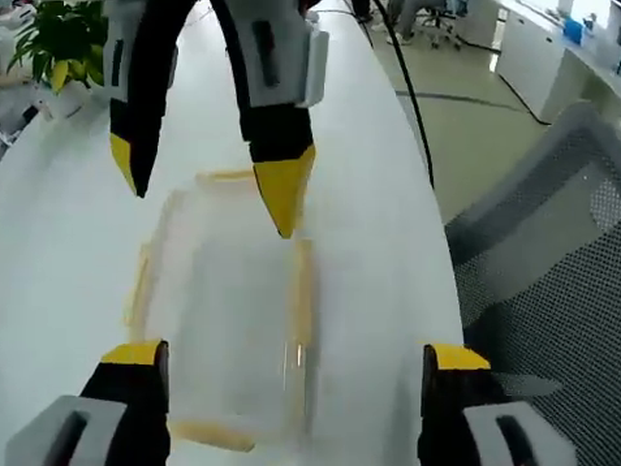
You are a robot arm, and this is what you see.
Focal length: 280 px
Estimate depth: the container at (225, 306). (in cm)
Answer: 22cm
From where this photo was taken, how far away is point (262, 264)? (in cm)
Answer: 24cm
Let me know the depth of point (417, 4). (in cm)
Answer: 179cm
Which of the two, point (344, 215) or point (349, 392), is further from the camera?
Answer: Point (344, 215)
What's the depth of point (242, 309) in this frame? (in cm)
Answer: 22cm
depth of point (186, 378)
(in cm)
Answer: 19cm
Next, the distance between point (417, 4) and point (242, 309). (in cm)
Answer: 292cm
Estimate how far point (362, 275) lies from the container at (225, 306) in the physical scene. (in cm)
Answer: 12cm
